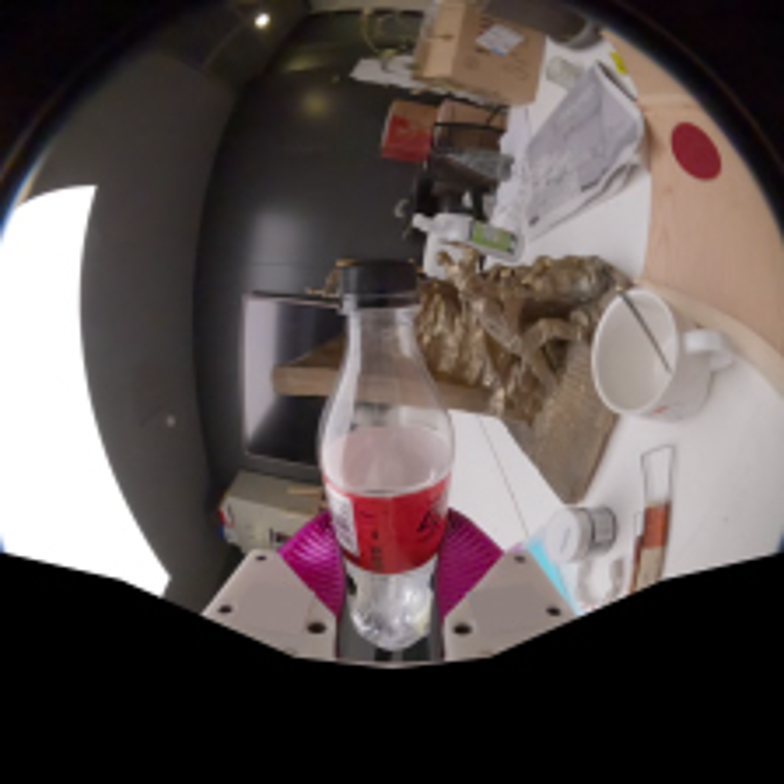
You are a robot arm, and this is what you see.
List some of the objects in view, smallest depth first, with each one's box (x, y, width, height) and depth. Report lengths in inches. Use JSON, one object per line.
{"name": "small white jar", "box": [542, 508, 74, 56], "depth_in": 8.6}
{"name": "bronze sculpture", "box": [416, 248, 214, 176], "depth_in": 11.7}
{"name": "cardboard box", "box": [220, 472, 102, 81], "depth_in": 100.3}

